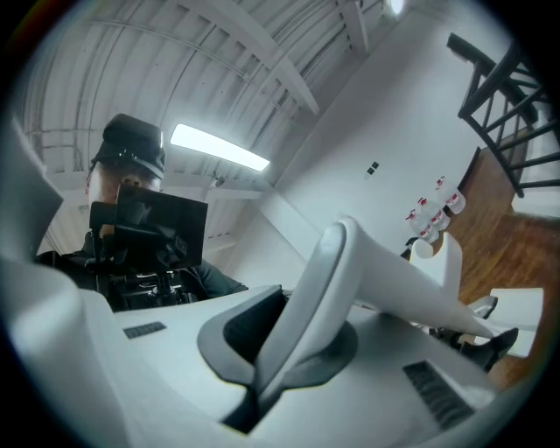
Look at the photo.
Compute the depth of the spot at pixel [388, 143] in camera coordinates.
1.51 metres, roughly.
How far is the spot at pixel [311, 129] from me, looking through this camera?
It's about 2.06 metres away.
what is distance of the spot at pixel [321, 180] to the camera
I'd estimate 2.16 metres.
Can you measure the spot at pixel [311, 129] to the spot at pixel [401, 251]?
Around 2.54 metres, point to point.
